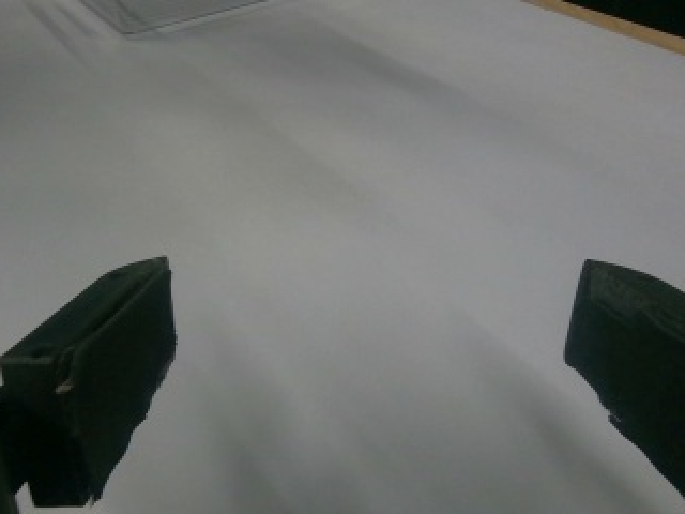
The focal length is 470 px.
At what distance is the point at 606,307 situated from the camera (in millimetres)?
83

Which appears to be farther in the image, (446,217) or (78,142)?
(78,142)

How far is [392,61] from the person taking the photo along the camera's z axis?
321 mm

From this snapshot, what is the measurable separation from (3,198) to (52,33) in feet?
0.650

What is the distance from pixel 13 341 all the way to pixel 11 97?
195mm

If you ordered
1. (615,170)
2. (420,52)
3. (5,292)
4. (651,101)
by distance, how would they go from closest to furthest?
1. (5,292)
2. (615,170)
3. (651,101)
4. (420,52)

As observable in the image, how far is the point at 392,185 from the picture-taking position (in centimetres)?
22.9

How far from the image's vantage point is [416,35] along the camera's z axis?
35.1cm

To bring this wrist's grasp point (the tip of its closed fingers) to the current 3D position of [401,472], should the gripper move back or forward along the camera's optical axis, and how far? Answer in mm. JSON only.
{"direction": "forward", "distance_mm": 26}

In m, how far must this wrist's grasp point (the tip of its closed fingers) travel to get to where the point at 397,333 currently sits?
0.064

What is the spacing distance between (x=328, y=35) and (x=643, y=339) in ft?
1.078

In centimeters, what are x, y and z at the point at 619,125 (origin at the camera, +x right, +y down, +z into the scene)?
(15.8, -7.5, 27.1)

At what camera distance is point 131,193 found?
0.219 metres

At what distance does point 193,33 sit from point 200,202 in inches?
7.72

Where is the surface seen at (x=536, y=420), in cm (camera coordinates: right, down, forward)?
(6.1, 5.2, 15.0)

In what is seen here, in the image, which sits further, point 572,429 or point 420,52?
point 420,52

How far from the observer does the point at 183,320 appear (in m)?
0.172

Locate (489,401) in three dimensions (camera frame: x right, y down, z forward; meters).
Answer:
(0.048, 0.048, 0.154)

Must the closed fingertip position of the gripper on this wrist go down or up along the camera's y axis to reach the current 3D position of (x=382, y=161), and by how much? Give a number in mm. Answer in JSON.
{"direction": "up", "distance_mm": 58}

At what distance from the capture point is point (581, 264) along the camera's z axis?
0.646ft

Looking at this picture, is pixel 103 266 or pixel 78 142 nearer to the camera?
pixel 103 266

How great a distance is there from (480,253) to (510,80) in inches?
6.43

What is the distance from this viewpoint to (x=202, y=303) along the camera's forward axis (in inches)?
6.98

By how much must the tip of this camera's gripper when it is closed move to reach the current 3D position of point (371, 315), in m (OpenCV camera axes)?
(0.007, 0.014, 0.063)

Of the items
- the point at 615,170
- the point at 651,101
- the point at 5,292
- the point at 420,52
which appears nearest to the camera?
the point at 5,292

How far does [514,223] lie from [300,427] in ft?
0.432

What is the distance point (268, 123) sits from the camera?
0.863ft
